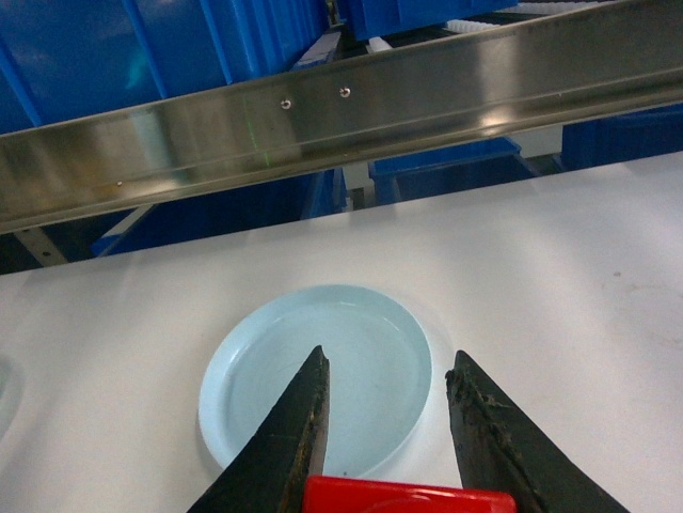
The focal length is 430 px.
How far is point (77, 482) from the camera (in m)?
0.325
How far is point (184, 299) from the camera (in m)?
0.471
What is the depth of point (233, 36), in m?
0.364
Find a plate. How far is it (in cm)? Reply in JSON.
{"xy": [374, 342], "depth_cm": 36.3}
